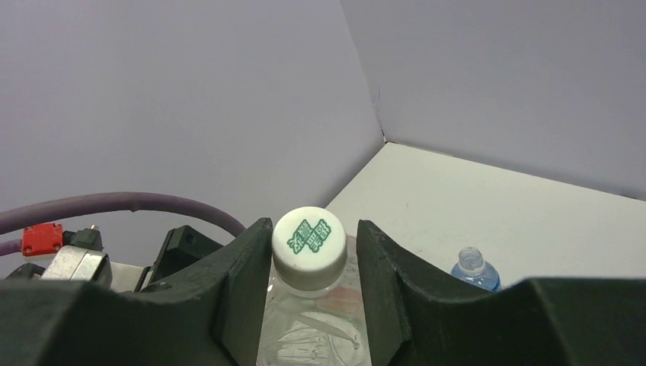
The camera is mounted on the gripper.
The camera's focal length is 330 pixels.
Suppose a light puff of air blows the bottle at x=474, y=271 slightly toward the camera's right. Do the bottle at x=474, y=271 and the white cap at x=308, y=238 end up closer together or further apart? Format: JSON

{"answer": "further apart"}

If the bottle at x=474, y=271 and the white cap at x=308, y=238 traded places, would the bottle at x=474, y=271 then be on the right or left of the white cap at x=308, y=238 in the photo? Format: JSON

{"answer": "left"}

